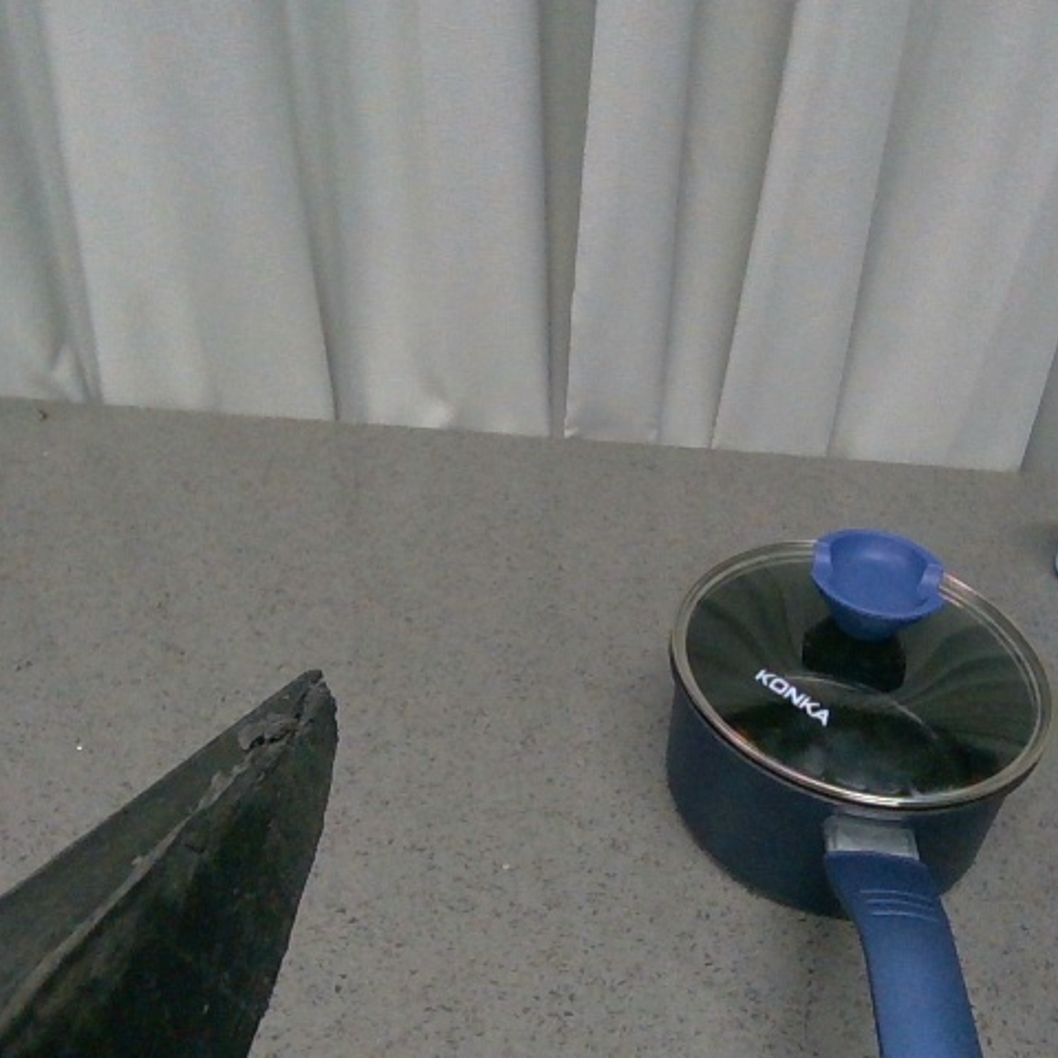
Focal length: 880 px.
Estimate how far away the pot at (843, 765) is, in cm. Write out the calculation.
Real span ≈ 13.7 cm
Edge pixels: (669, 761), (986, 829)
Apparent span = √((986 − 669)² + (829 − 761)²) = 324 px
Distance = focal length × real span / apparent span = 880 × 13.7 / 324 = 37.2 cm
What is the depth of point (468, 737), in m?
0.455
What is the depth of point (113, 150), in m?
0.628
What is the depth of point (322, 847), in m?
0.392
